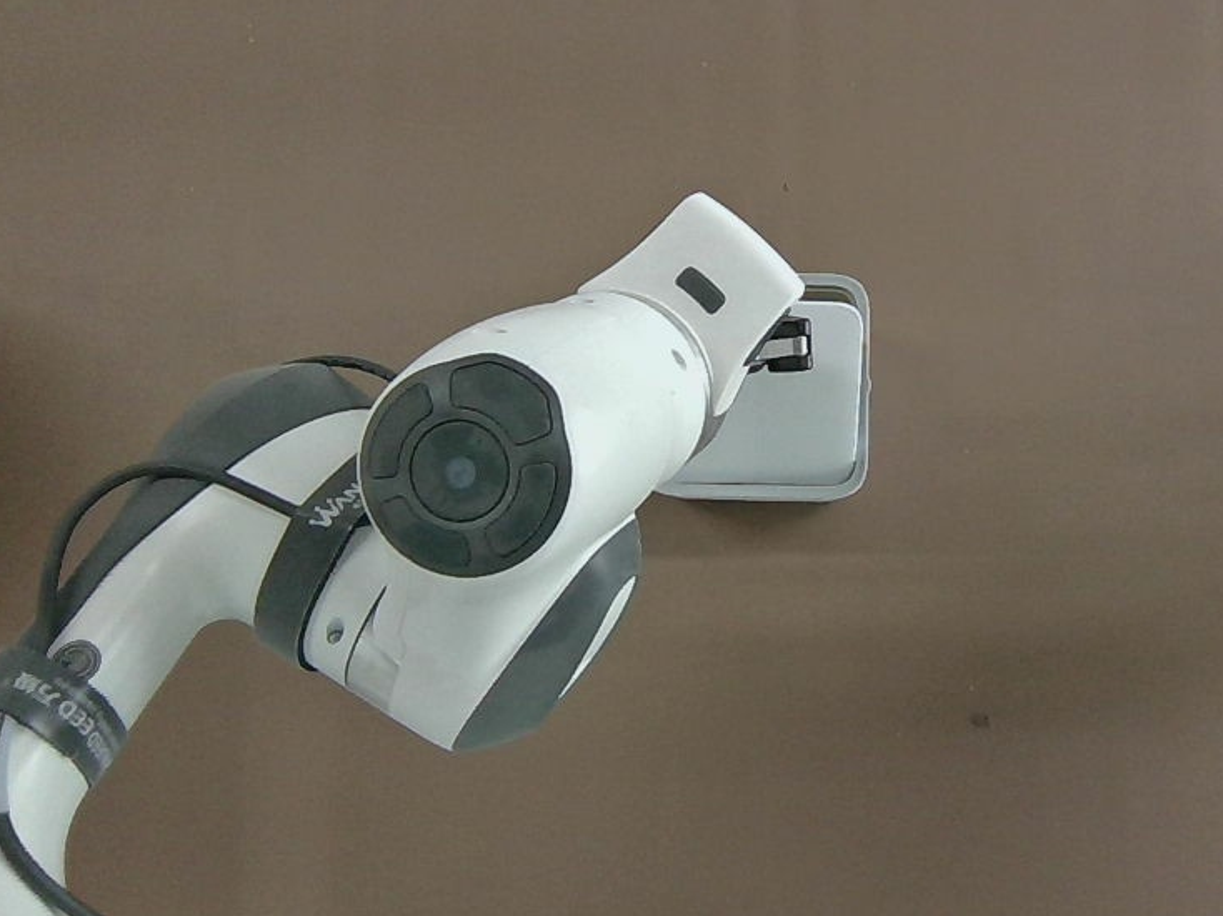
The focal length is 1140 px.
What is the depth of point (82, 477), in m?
0.871
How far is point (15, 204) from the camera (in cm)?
89.3
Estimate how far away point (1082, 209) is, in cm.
90.0
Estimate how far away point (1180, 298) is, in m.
0.894
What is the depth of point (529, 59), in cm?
92.1
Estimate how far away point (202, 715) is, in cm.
83.1
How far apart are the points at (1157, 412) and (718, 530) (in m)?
0.351
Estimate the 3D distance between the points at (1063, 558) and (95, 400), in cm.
74.4
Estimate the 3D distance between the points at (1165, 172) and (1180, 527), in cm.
28.0
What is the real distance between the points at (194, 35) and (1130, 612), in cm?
86.8
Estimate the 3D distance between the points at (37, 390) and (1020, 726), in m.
0.791
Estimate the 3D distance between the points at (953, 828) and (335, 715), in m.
0.464
